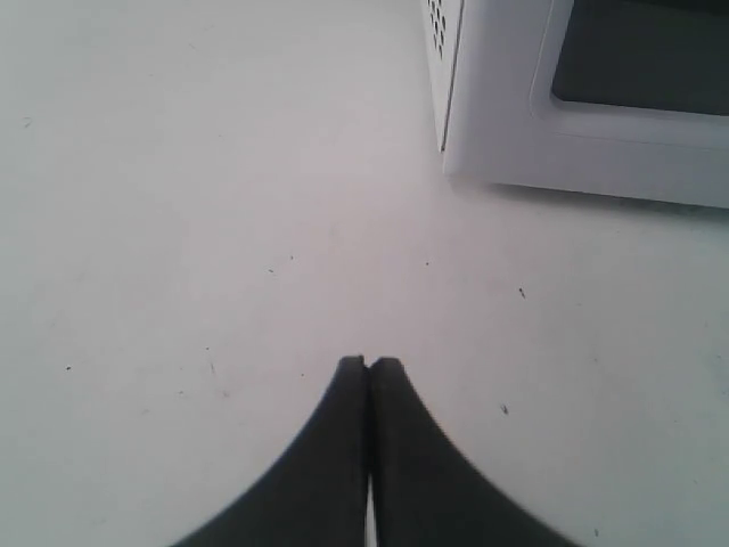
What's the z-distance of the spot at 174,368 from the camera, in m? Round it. Looks like 0.27 m.
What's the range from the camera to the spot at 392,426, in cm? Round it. I'd say 9 cm.
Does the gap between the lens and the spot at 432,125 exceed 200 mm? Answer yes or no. yes
